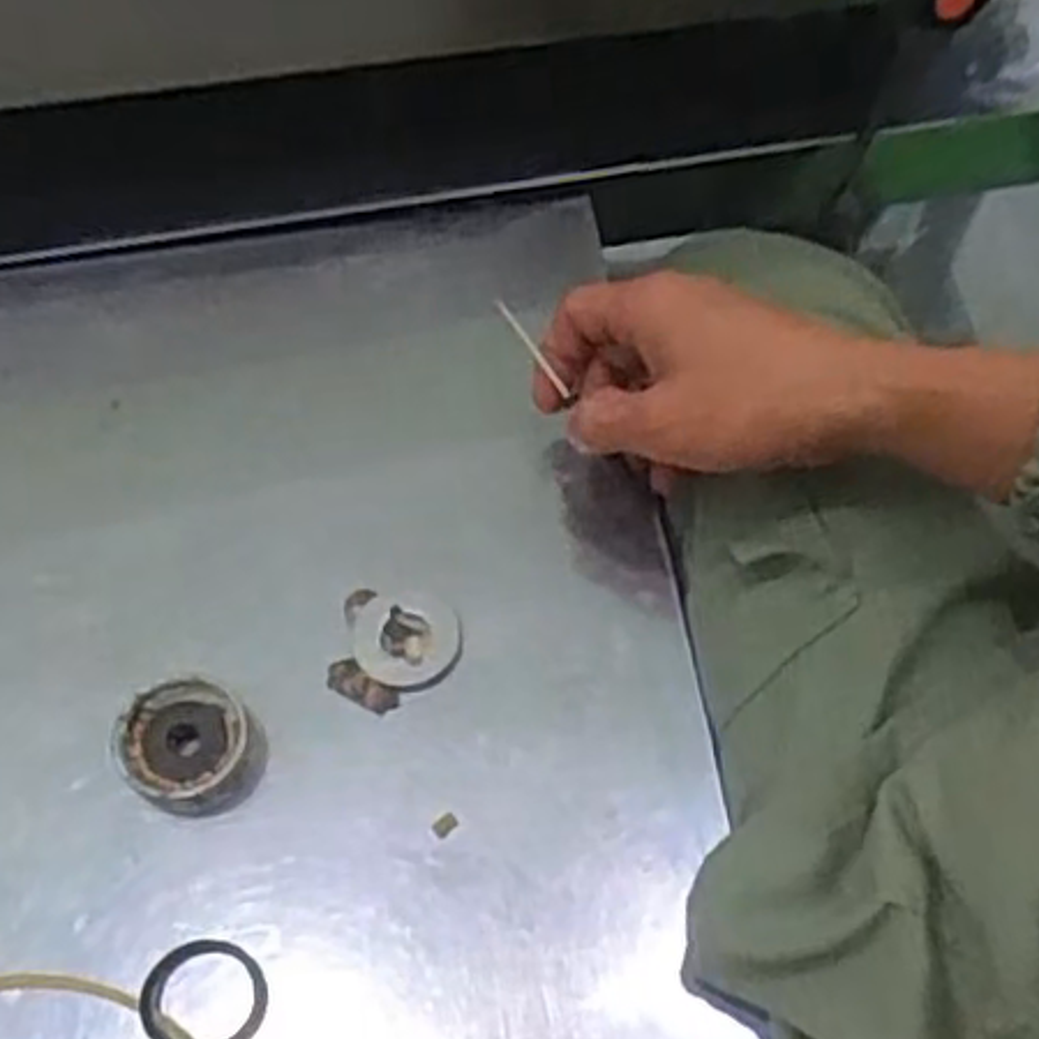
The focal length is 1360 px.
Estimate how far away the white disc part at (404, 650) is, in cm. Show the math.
Edge pixels: (348, 644), (462, 644)
Physical span: about 4.4 cm
Span in pixels = 462 - 348 = 114 px
Depth = focal length * physical span / span in pixels = 1360 * 4.4 / 114 = 52.5 cm
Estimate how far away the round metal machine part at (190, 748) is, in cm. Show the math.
Edge pixels: (114, 745), (266, 745)
Physical span: about 5.7 cm
Span in pixels = 266 - 114 = 152 px
Depth = focal length * physical span / span in pixels = 1360 * 5.7 / 152 = 51.0 cm
